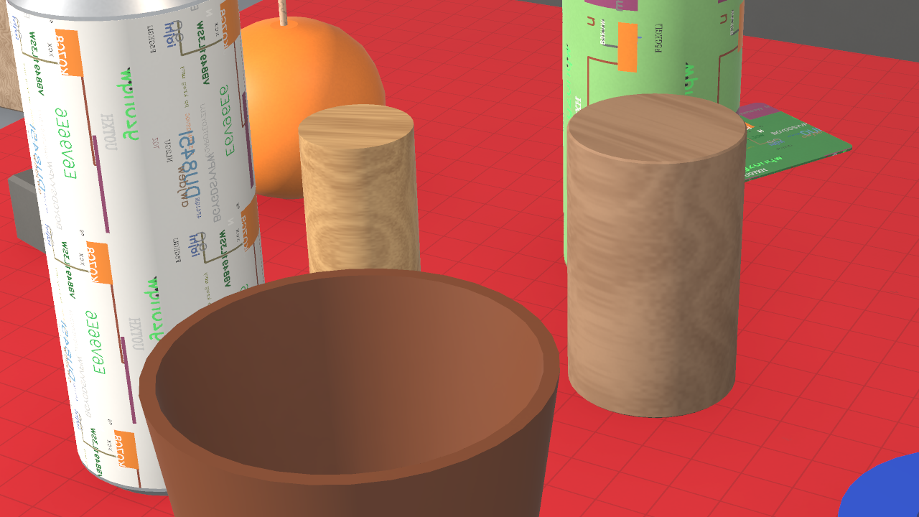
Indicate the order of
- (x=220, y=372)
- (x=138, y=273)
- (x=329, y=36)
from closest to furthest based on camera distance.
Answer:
(x=220, y=372), (x=138, y=273), (x=329, y=36)

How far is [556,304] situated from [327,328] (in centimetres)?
18.0

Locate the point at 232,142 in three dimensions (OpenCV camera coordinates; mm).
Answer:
(-54, -28, 406)

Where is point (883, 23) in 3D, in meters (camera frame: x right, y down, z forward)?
(0.214, -0.119, 0.862)

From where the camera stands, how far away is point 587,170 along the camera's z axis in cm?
44.0

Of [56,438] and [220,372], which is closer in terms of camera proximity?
[220,372]

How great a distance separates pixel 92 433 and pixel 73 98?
3.66 inches

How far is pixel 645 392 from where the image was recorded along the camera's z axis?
0.460m

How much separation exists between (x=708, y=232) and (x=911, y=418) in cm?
7.8

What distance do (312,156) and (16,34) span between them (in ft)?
0.253

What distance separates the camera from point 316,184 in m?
0.427

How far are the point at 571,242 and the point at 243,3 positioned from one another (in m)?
2.726

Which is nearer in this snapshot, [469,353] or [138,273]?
[469,353]

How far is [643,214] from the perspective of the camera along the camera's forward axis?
436mm

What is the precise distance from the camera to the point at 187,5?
0.382 meters

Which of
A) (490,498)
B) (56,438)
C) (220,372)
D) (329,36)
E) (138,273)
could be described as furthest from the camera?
(329,36)

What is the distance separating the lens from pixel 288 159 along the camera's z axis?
56.5cm

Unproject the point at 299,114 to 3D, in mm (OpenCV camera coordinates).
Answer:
(-53, -47, 560)

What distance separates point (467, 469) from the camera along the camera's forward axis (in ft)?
0.950

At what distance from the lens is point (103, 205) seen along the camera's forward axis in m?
0.397

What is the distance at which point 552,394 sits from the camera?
1.004ft

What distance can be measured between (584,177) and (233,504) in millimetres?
178

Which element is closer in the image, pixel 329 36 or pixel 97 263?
pixel 97 263
